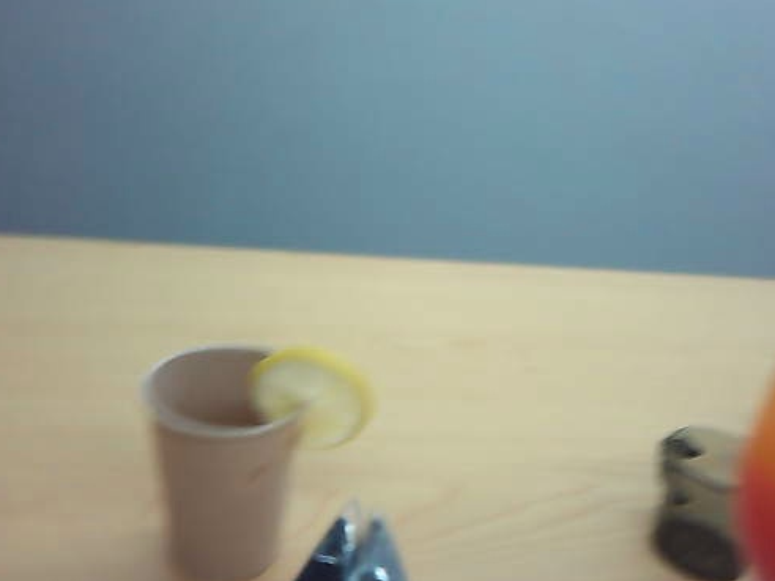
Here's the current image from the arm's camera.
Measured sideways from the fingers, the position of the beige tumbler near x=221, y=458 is 3.0 inches left.
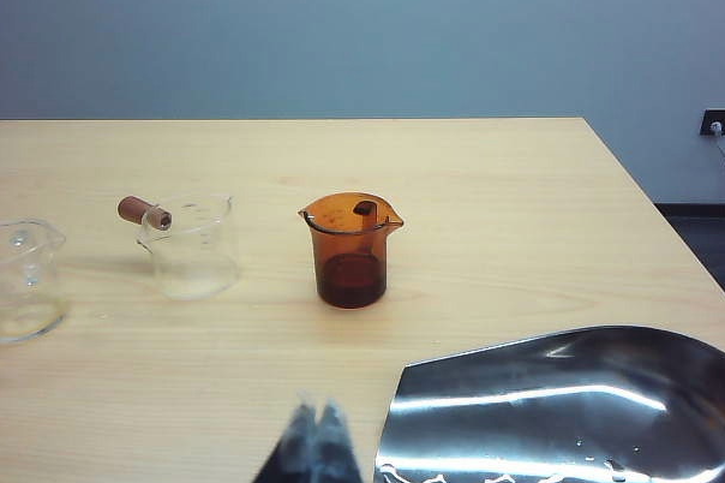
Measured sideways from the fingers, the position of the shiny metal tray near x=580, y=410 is 4.1 inches right.
